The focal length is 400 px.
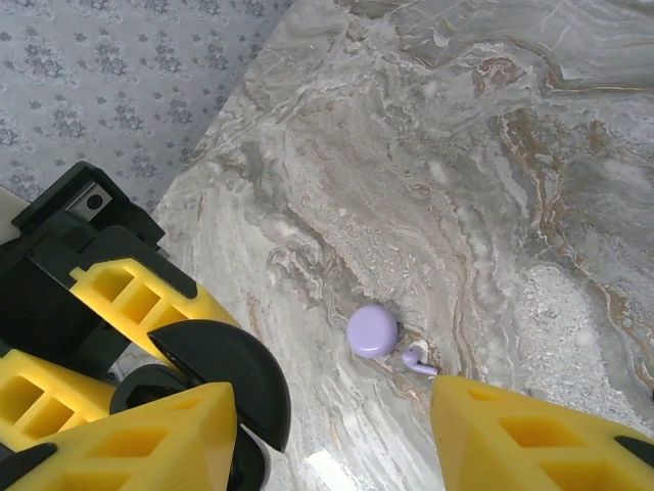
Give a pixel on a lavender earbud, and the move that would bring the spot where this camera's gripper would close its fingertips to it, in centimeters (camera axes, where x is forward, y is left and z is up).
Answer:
(416, 358), offset (25.0, -7.5, -6.2)

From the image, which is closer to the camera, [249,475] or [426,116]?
[249,475]

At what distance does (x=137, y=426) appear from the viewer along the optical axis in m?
0.071

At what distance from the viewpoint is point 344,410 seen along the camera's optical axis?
0.371 meters

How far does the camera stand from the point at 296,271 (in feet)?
1.520

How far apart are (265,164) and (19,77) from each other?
1.158 feet

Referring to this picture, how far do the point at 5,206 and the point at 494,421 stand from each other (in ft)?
0.529

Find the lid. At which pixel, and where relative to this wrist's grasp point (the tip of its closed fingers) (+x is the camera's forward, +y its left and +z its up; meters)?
[220, 373], offset (0.010, 0.029, 0.002)

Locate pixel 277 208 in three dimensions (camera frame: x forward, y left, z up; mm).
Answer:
(519, 66, 49)

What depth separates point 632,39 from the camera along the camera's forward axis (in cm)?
34.8

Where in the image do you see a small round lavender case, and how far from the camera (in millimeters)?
(371, 330), 363 millimeters

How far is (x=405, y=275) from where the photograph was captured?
38.7cm

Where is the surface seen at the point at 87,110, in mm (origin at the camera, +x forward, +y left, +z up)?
(609, 372, 208)

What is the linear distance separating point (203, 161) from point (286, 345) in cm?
37.0

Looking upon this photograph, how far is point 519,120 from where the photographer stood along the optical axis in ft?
1.244

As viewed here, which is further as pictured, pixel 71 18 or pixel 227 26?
pixel 227 26

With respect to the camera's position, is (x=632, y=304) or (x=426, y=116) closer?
(x=632, y=304)

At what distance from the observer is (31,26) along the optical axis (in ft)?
1.727

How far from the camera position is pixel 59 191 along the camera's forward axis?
0.144 m

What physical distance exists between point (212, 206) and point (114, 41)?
0.941ft
